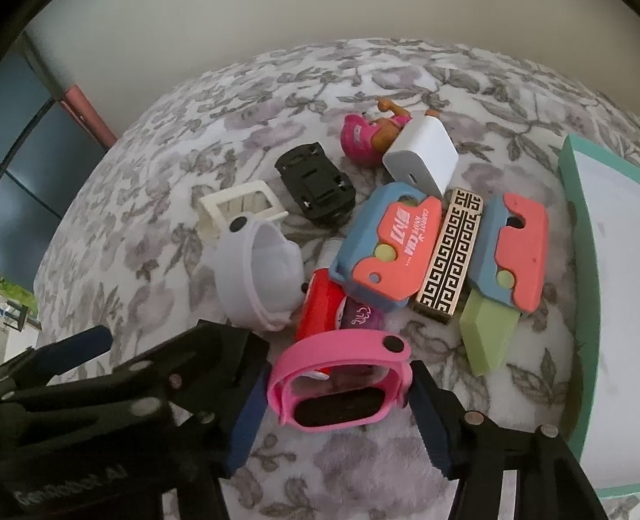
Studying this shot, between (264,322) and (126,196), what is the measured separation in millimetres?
328

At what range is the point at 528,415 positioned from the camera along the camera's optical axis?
86 mm

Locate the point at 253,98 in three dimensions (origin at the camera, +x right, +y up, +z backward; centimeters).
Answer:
(-9.2, 22.2, -31.8)

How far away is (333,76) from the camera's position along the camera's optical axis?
0.287 metres

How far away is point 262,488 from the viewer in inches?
4.08

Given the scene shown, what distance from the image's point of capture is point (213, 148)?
26.7cm

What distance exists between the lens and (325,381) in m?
0.120

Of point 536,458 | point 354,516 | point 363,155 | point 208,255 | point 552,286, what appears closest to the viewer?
point 536,458

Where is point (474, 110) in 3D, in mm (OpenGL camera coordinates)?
(136, 142, -194)

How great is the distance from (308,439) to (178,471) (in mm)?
83

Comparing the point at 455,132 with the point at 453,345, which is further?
the point at 455,132

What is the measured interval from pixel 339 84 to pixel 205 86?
0.367m

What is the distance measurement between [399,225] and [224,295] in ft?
0.284

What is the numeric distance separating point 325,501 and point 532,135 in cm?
30.0

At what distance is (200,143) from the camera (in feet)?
0.937

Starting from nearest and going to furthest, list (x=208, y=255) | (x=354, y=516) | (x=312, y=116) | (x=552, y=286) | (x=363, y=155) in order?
(x=354, y=516)
(x=552, y=286)
(x=363, y=155)
(x=208, y=255)
(x=312, y=116)

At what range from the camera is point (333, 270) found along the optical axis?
0.120m

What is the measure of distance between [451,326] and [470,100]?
223mm

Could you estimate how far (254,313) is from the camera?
0.116 meters

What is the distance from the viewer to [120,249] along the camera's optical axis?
243 millimetres

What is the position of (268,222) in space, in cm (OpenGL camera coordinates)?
(-2.5, 1.8, -13.1)

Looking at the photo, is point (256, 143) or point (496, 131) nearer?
point (496, 131)

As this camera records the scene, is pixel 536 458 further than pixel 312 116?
No
